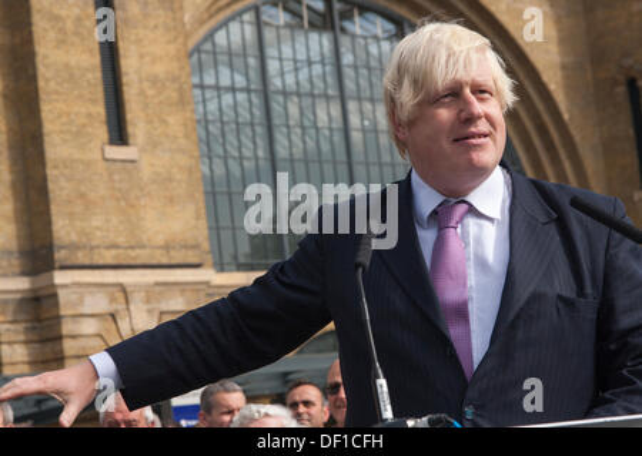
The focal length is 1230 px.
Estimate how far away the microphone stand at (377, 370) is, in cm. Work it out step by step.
Edge pixels: (363, 234), (455, 427)
Actual span ≈ 37.3 cm
Span in pixels = √((455 − 363)² + (427 − 234)²) = 214 px
Depth = focal length × actual span / span in pixels = 1230 × 37.3 / 214 = 214.4 cm
